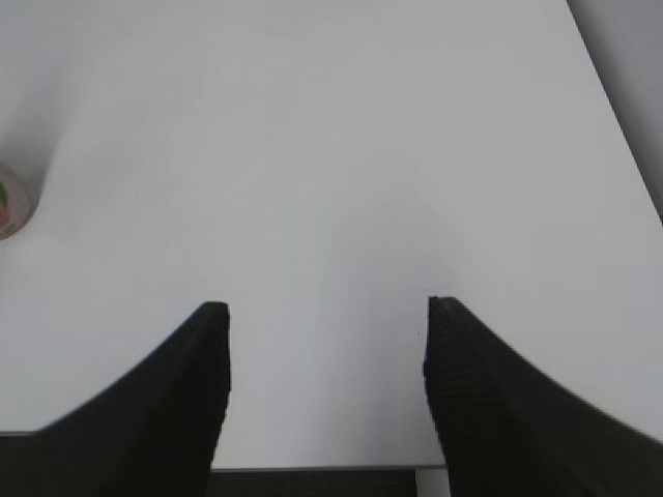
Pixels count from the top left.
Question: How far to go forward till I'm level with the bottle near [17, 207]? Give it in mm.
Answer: about 292 millimeters

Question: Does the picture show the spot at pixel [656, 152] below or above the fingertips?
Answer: above

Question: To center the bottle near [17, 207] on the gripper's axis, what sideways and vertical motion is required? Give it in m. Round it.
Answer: left 0.25 meters / down 0.08 meters

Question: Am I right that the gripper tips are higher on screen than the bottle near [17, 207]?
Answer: no

